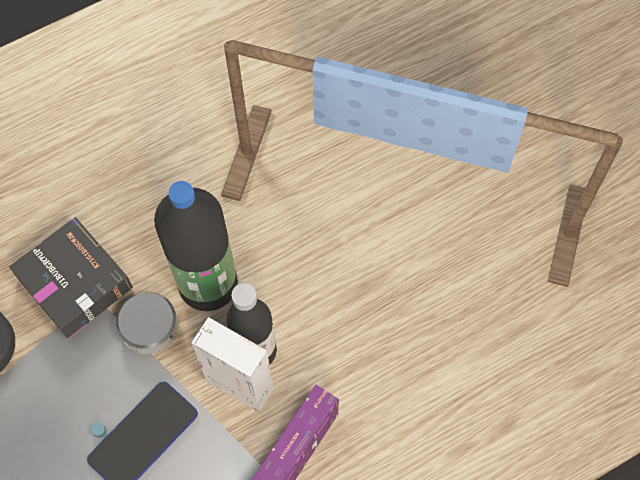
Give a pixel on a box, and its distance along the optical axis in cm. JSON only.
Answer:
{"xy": [71, 277], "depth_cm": 156.7}

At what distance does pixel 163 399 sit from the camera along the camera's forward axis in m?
1.536

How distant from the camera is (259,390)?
1465mm

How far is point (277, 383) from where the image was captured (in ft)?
5.101

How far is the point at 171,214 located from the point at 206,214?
44 millimetres

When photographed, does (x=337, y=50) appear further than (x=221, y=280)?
Yes

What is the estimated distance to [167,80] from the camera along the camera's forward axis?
5.736 feet

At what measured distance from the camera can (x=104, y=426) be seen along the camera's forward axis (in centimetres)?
151.9

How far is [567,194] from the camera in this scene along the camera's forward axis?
1.655 metres

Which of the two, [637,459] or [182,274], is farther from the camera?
[637,459]

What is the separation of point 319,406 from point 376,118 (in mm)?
386

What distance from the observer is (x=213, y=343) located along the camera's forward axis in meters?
1.386

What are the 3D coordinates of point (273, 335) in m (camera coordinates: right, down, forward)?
(-0.063, 0.129, 1.493)

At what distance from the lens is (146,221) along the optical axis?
1.654 metres

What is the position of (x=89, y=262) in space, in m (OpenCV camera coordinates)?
(-0.329, 0.032, 1.576)

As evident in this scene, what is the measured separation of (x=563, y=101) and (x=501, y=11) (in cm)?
18.9

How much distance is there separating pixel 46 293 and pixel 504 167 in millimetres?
661

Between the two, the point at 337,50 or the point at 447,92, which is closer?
the point at 447,92
